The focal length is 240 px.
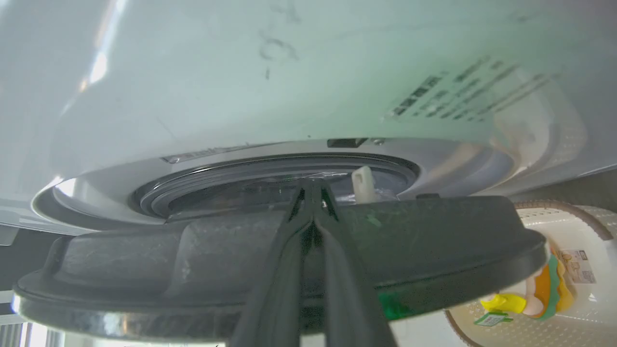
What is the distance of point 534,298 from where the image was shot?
14.17 inches

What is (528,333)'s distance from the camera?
366 mm

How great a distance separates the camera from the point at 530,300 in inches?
14.15

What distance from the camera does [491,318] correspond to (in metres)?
0.381

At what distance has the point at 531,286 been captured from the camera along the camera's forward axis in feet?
1.189

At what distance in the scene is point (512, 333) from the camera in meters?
0.378

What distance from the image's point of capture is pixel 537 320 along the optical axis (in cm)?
36.8

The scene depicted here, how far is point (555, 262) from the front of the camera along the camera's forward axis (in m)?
0.370

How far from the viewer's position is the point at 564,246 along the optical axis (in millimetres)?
376
